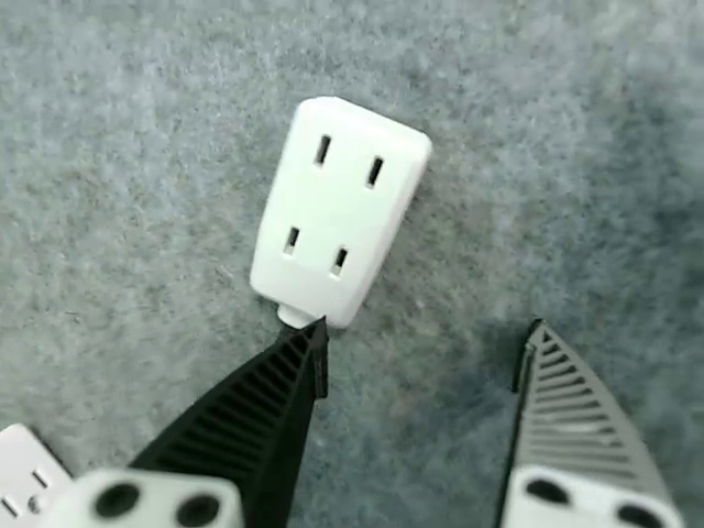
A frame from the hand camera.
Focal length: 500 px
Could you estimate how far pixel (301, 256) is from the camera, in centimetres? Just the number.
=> 11.8
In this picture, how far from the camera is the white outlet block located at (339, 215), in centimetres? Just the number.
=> 11.2
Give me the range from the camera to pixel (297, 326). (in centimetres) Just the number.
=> 13.4
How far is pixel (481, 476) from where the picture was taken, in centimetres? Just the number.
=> 13.1
